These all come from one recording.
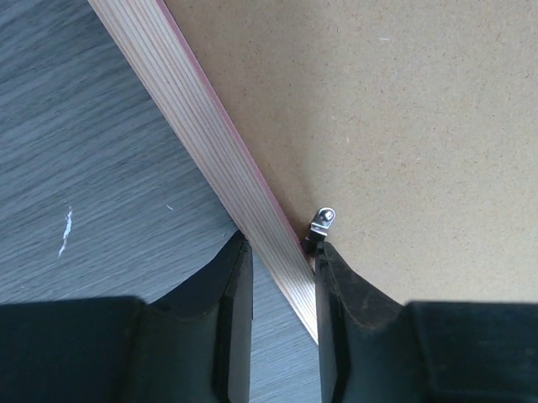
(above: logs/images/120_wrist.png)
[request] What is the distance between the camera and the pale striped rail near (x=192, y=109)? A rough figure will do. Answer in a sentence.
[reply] The depth of the pale striped rail near (x=192, y=109) is 119 millimetres.
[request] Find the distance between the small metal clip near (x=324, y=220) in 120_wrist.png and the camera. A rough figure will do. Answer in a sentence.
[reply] From the lens, the small metal clip near (x=324, y=220) in 120_wrist.png is about 157 millimetres away.
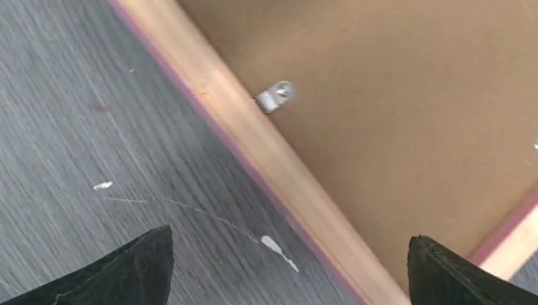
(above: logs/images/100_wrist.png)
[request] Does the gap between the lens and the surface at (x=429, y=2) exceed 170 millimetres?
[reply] yes
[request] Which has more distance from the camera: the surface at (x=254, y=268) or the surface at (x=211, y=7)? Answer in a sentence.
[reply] Of the surface at (x=211, y=7) and the surface at (x=254, y=268), the more remote from the camera is the surface at (x=254, y=268).
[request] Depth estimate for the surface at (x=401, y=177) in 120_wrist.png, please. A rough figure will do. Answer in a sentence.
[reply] In camera coordinates, the surface at (x=401, y=177) in 120_wrist.png has a depth of 150 millimetres.
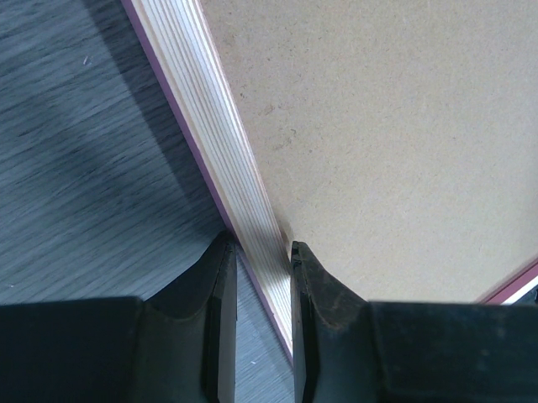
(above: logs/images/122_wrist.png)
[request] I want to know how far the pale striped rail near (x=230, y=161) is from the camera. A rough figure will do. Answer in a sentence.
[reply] Measured from the camera, the pale striped rail near (x=230, y=161) is 131 millimetres away.
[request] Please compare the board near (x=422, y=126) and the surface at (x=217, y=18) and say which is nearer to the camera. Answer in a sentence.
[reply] Depth-wise, of the board near (x=422, y=126) and the surface at (x=217, y=18), the nearer is the surface at (x=217, y=18).
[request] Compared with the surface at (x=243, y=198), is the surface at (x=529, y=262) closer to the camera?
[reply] no
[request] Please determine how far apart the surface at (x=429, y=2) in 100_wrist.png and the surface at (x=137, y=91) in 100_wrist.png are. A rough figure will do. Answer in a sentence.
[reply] Between the surface at (x=429, y=2) in 100_wrist.png and the surface at (x=137, y=91) in 100_wrist.png, the distance is 142 millimetres.
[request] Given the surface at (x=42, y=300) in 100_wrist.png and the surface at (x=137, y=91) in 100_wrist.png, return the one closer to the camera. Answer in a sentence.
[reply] Of the surface at (x=42, y=300) in 100_wrist.png and the surface at (x=137, y=91) in 100_wrist.png, the lower depth value goes to the surface at (x=42, y=300) in 100_wrist.png.
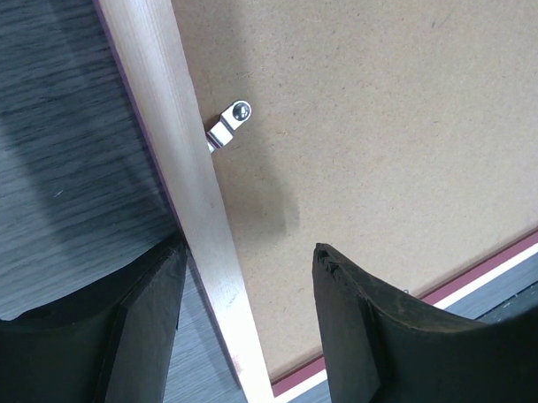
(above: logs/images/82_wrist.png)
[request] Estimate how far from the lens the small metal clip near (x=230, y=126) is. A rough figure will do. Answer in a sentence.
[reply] Looking through the camera, the small metal clip near (x=230, y=126) is about 126 millimetres away.
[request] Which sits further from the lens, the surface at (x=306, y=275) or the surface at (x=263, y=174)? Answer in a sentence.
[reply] Between the surface at (x=263, y=174) and the surface at (x=306, y=275), the one lying at greater depth is the surface at (x=306, y=275).
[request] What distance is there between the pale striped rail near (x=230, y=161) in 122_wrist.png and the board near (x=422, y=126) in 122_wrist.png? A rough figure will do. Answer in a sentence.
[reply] The board near (x=422, y=126) in 122_wrist.png lies at a distance from the pale striped rail near (x=230, y=161) in 122_wrist.png of about 99 millimetres.
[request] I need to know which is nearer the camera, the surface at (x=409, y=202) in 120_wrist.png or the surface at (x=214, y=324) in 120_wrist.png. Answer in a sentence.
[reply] Of the surface at (x=214, y=324) in 120_wrist.png and the surface at (x=409, y=202) in 120_wrist.png, the one nearer the lens is the surface at (x=214, y=324) in 120_wrist.png.
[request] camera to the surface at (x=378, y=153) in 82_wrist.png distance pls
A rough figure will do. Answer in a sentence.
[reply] The camera sees the surface at (x=378, y=153) in 82_wrist.png at a depth of 172 millimetres.
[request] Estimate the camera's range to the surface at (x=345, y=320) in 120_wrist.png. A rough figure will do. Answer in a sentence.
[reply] Looking through the camera, the surface at (x=345, y=320) in 120_wrist.png is about 67 millimetres away.
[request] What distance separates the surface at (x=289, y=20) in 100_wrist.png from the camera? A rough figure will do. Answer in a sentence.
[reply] The surface at (x=289, y=20) in 100_wrist.png has a depth from the camera of 208 millimetres.
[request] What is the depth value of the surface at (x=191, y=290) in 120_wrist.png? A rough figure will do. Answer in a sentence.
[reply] The distance between the lens and the surface at (x=191, y=290) in 120_wrist.png is 91 millimetres.
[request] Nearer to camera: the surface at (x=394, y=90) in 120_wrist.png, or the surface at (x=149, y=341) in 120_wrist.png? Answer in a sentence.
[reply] The surface at (x=394, y=90) in 120_wrist.png and the surface at (x=149, y=341) in 120_wrist.png differ in depth, and the closer of them is the surface at (x=149, y=341) in 120_wrist.png.
